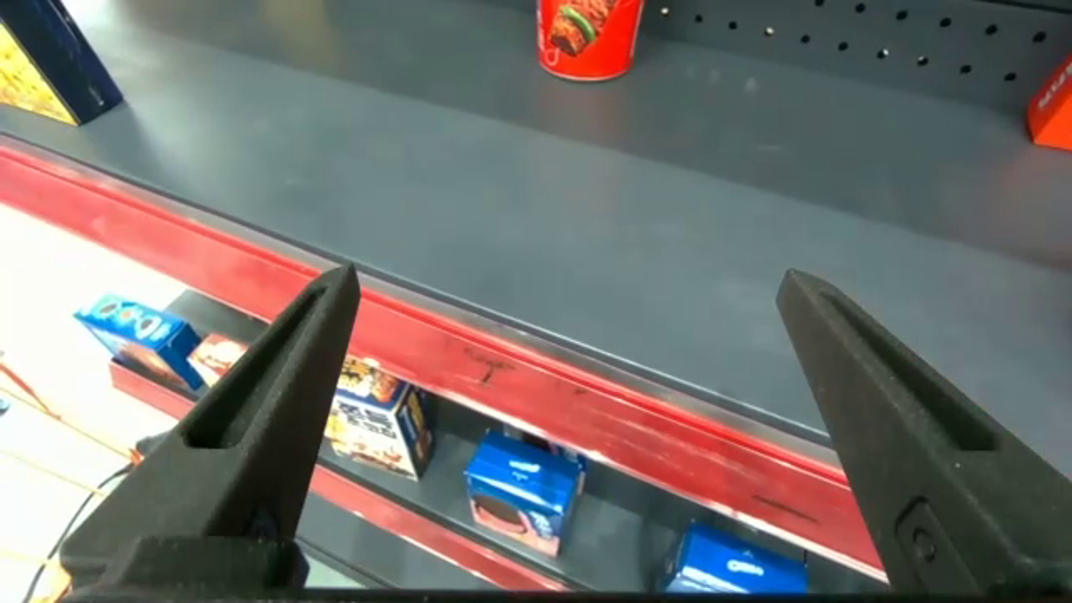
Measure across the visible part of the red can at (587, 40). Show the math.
Physical span ~ 6.7 cm
Endpoints: (538, 40), (635, 40)
Apparent span = 635 - 538 = 97 px
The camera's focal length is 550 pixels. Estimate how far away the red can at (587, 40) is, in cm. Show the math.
Depth = focal length * physical span / apparent span = 550 * 6.7 / 97 = 38.0 cm
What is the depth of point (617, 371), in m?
0.241
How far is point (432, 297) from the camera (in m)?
0.263
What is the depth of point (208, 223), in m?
0.297
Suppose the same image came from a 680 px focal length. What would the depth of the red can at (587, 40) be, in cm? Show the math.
Depth = focal length * physical span / apparent span = 680 * 6.7 / 97 = 47.0 cm
